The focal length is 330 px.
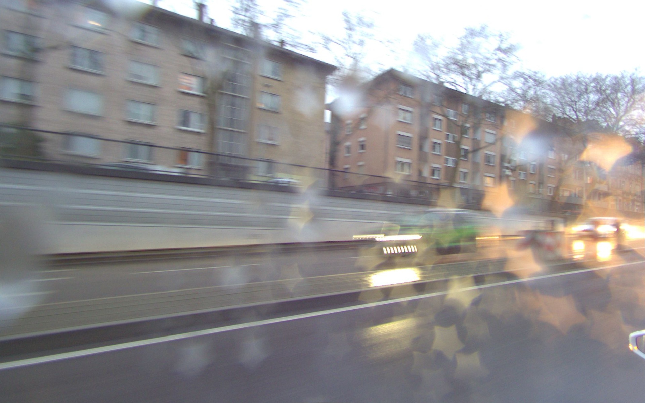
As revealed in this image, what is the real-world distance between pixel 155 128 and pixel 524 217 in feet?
79.1

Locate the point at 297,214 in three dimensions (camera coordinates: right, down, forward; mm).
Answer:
(-1241, 473, 14879)

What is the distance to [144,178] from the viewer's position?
11.7 m

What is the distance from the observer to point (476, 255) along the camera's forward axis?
986 cm

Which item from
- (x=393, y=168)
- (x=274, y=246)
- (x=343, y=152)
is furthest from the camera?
(x=343, y=152)

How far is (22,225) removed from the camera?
10.0 metres

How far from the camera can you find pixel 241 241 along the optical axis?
13539 millimetres

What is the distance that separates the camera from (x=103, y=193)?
11135 millimetres

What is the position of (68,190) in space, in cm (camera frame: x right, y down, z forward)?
(-827, -41, 1066)

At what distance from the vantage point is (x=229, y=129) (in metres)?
27.0

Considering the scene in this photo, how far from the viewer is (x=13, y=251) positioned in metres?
10.1

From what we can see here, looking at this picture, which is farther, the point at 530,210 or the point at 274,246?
the point at 274,246

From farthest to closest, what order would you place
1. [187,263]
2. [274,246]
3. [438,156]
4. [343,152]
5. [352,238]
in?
[343,152], [438,156], [352,238], [274,246], [187,263]

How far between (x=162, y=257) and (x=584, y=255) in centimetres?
1361

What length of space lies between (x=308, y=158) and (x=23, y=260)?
22755 mm

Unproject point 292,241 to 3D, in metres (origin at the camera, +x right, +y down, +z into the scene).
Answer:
(-1.45, 1.61, 14.66)

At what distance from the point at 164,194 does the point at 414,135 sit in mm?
30336

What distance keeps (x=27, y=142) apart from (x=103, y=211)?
955 centimetres

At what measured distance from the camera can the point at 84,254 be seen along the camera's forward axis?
10317 mm

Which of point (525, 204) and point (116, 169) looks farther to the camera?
point (116, 169)

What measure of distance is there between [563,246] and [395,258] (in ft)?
14.3

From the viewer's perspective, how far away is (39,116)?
21.0 m
